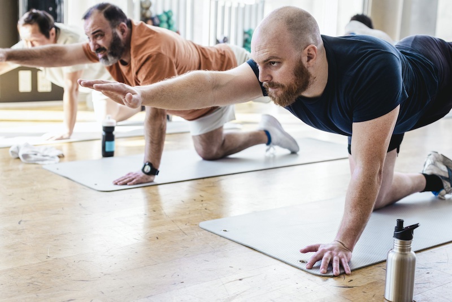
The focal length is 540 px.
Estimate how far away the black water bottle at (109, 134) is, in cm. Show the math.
Edges: (109, 115), (108, 157)
Actual size: about 24.7 cm
Apparent size = sqrt((109 - 108)^2 + (157 - 115)^2) = 42 px
Depth = focal length * actual size / apparent size = 540 * 24.7 / 42 = 317.6 cm
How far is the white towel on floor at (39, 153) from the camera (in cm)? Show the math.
Edges: (9, 148), (62, 157)
Actual size: about 31.5 cm
Apparent size = sqrt((62 - 9)^2 + (157 - 148)^2) = 54 px
Depth = focal length * actual size / apparent size = 540 * 31.5 / 54 = 315.0 cm
